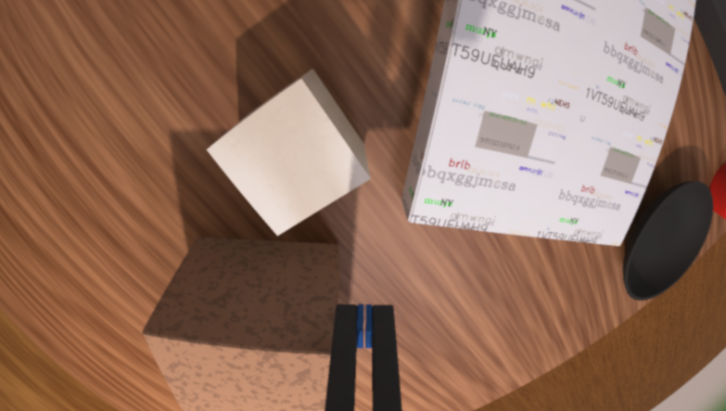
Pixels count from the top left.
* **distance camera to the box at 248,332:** 13 cm
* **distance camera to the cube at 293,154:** 12 cm
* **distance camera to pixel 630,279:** 21 cm
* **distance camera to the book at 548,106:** 14 cm
